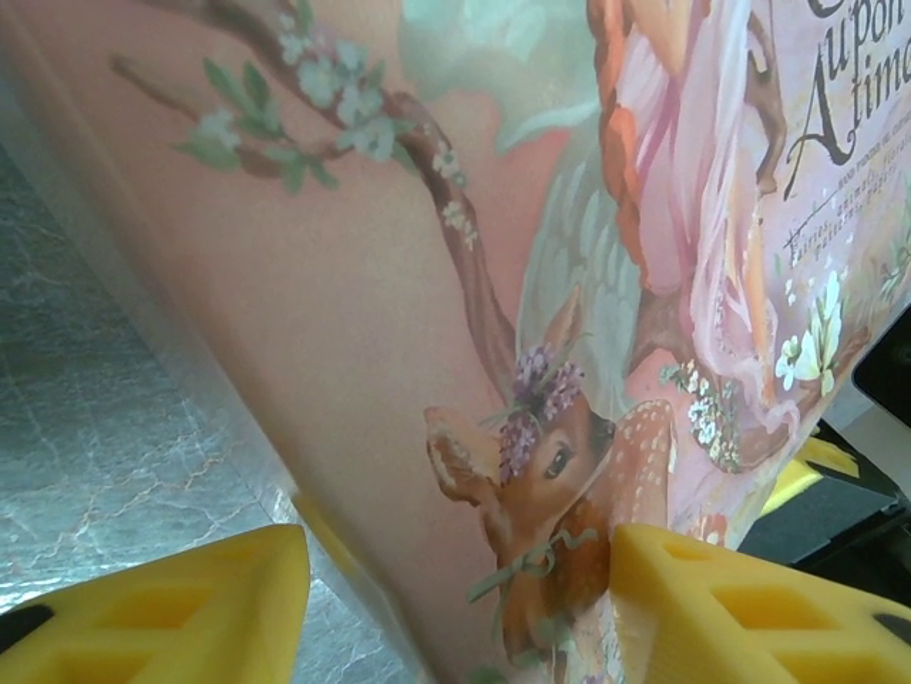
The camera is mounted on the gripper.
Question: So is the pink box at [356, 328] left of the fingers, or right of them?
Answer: left

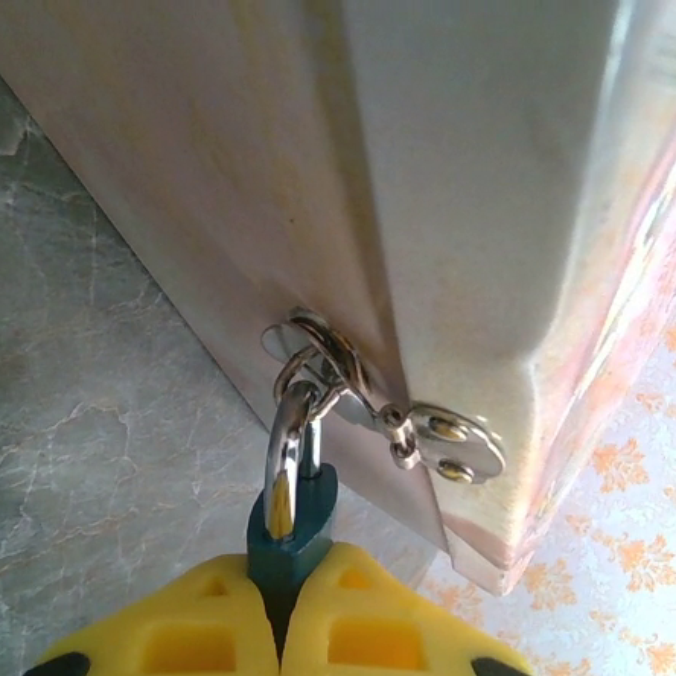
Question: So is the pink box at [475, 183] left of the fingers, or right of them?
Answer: right

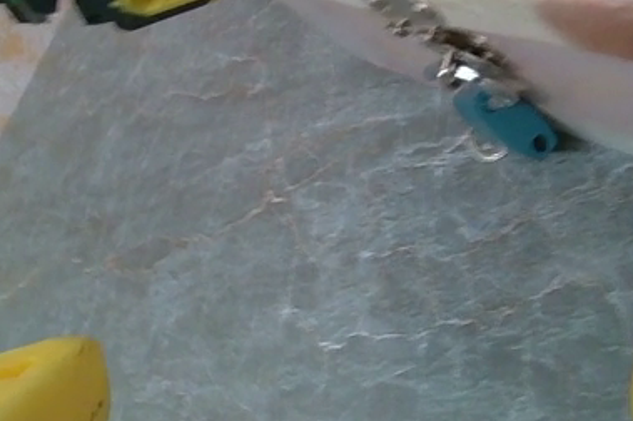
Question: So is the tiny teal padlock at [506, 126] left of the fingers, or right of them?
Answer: right

